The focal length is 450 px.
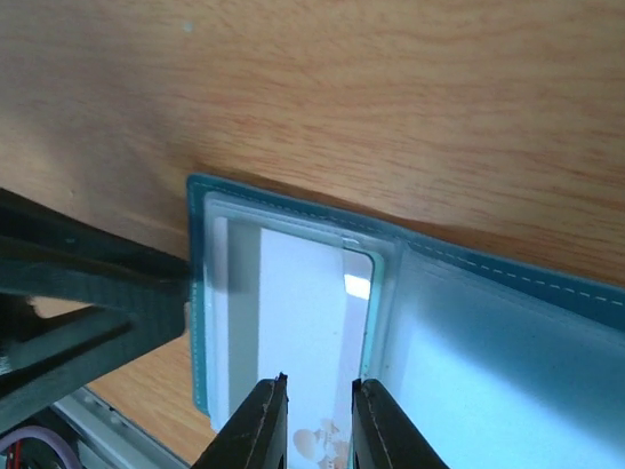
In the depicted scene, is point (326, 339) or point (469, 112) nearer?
point (469, 112)

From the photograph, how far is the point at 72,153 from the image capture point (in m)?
0.207

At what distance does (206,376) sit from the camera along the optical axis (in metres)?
0.187

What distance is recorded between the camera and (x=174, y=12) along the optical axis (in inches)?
5.78

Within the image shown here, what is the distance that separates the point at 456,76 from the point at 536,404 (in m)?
0.081

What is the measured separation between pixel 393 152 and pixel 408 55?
0.023 m

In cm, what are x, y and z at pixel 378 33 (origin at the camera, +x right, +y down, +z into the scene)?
(1.6, -4.9, 11.0)

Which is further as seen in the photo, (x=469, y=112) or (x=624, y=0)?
(x=469, y=112)

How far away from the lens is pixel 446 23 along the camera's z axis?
101 millimetres

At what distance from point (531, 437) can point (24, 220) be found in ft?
0.529

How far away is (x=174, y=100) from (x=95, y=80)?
0.048 metres

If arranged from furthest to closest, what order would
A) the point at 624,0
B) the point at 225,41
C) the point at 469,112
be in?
the point at 225,41
the point at 469,112
the point at 624,0

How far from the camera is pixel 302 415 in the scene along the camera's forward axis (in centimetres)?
15.8

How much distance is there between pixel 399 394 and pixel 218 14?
127mm

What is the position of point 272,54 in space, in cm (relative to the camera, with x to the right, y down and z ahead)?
(-1.1, -5.2, 13.0)

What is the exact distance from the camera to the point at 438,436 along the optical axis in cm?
12.8

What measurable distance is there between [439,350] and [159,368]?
5.80 inches

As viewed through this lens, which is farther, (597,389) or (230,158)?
(230,158)

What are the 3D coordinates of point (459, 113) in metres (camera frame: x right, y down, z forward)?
(0.034, -0.028, 0.104)

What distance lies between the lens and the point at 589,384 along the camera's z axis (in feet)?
0.328

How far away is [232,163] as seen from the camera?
15.0 cm

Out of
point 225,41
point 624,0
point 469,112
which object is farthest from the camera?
point 225,41

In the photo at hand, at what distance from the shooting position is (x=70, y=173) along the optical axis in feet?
0.699
